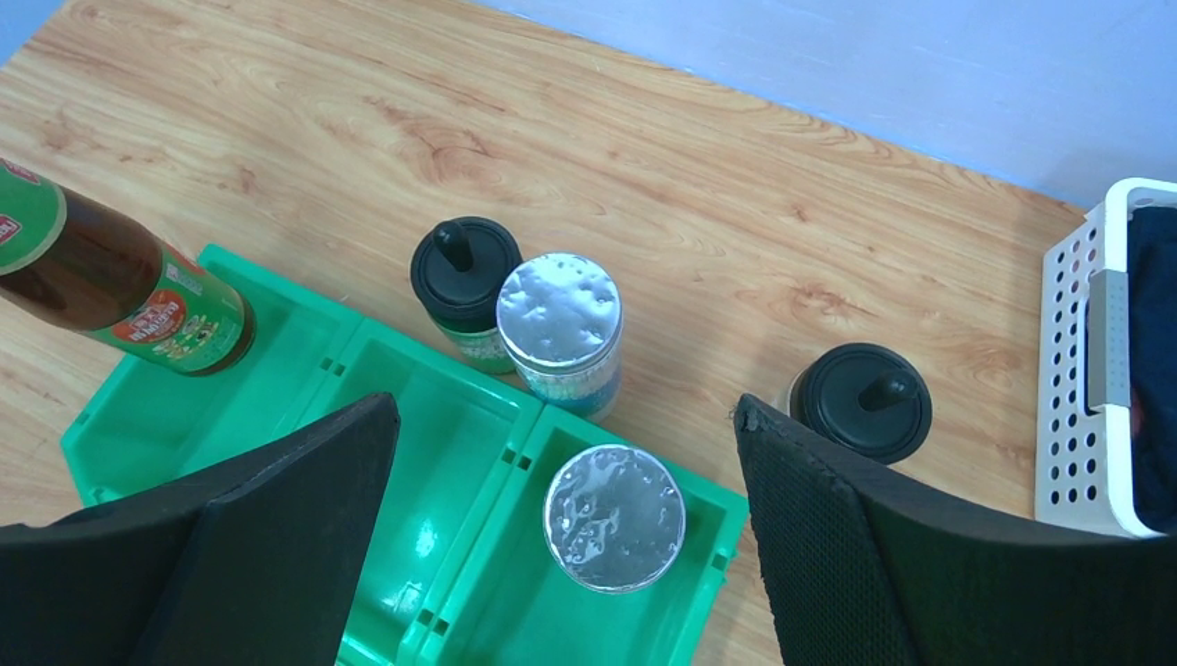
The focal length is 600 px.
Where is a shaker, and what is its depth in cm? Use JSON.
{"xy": [468, 257], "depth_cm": 31.1}
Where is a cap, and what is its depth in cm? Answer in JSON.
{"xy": [859, 398], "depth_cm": 28.8}
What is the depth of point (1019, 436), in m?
0.383
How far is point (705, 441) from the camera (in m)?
0.395
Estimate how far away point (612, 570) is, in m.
0.230
